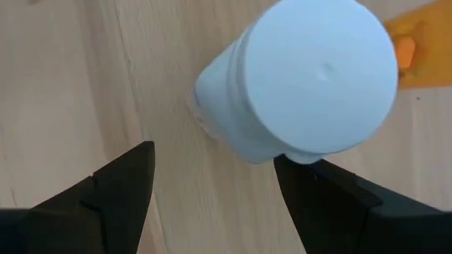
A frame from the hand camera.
In a straight line, how far is the white bottle from the fingertips?
Answer: approximately 5.2 centimetres
